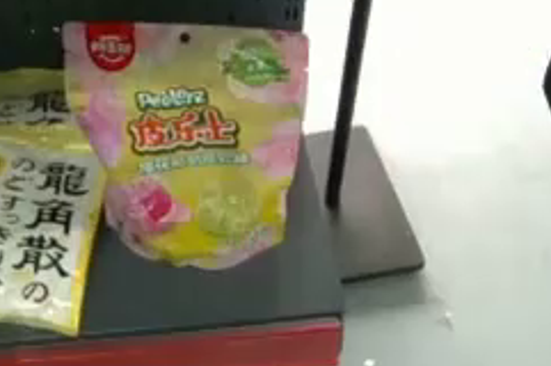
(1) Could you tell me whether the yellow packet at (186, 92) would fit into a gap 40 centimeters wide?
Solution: Yep
